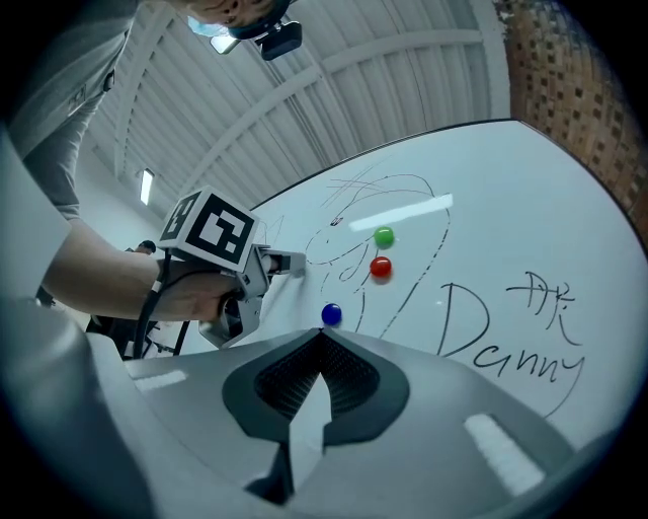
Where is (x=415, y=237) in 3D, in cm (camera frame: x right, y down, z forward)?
(13.0, -2.4, 19.3)

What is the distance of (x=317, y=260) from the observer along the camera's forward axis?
271mm

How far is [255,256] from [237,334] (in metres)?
0.10

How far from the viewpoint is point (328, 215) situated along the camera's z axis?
0.33 metres

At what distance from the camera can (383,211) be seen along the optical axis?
0.25 meters

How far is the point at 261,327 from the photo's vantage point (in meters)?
0.25

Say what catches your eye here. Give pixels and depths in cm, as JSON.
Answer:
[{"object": "blue magnet", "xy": [331, 316], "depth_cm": 18.8}]

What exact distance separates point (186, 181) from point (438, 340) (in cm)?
323.8

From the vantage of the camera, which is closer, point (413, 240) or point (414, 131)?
point (413, 240)

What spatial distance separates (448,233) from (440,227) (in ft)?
0.05

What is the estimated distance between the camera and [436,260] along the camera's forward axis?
162 millimetres

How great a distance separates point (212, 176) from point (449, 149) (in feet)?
8.71

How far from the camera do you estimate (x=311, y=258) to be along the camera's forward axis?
0.923 feet

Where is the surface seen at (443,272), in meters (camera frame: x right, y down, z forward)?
(0.142, 0.020, 0.150)

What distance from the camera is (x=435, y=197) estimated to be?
206 mm

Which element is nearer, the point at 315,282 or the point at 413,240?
the point at 413,240

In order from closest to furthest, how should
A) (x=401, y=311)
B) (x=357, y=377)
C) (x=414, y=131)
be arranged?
(x=357, y=377) → (x=401, y=311) → (x=414, y=131)

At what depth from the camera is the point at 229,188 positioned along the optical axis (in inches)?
78.60
